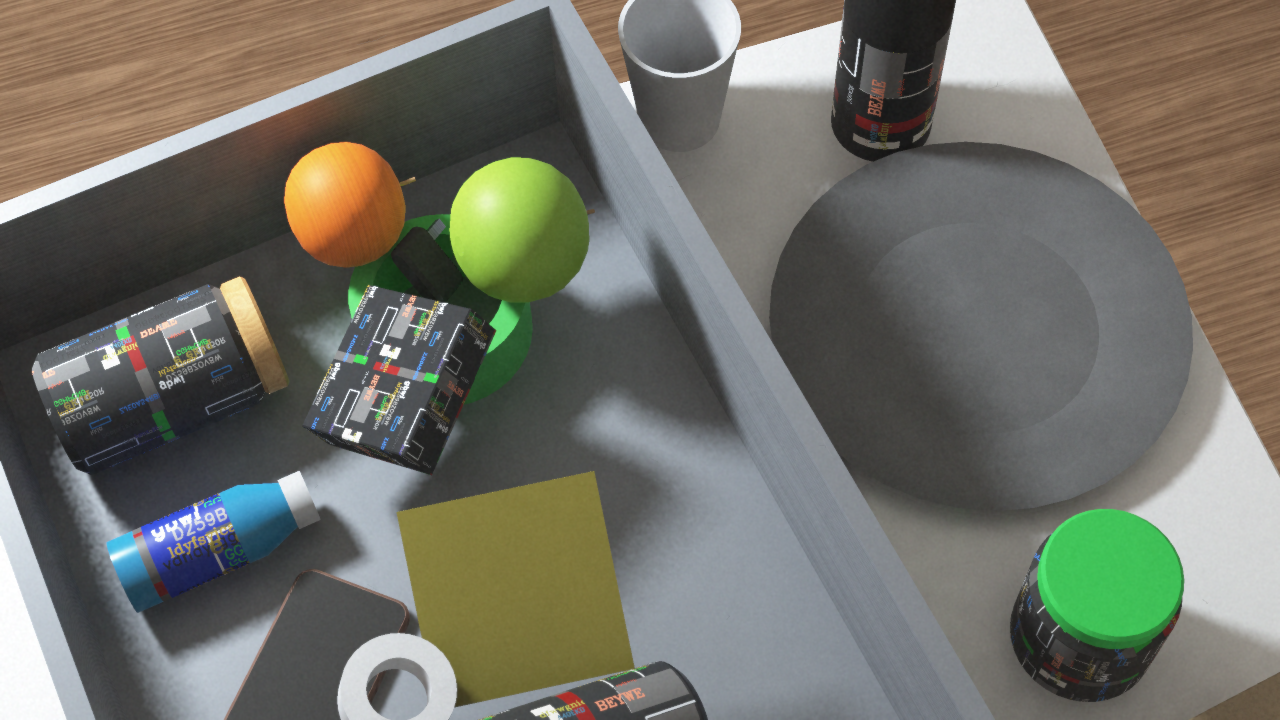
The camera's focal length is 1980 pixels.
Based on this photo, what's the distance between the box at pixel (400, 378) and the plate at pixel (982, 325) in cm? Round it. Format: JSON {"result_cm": 35}
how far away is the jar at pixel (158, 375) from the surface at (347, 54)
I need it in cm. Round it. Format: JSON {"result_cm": 108}
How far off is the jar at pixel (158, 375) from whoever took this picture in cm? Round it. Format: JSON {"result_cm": 109}
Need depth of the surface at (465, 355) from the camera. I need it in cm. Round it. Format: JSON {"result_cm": 107}
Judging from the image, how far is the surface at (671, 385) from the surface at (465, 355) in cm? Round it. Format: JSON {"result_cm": 15}
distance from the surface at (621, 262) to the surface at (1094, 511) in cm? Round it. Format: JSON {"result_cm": 33}
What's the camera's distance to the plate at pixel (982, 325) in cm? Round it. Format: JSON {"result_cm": 118}
